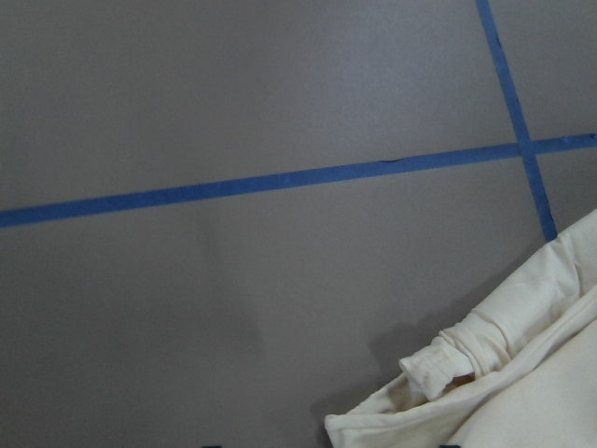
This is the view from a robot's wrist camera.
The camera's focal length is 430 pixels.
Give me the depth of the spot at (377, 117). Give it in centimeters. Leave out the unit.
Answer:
29.1
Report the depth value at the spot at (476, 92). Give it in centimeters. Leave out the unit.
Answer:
30.1
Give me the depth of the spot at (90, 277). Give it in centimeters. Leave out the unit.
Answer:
25.2
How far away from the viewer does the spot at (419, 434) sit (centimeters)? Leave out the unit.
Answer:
23.6
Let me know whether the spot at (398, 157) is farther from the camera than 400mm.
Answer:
No.
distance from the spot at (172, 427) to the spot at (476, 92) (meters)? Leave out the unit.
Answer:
0.288
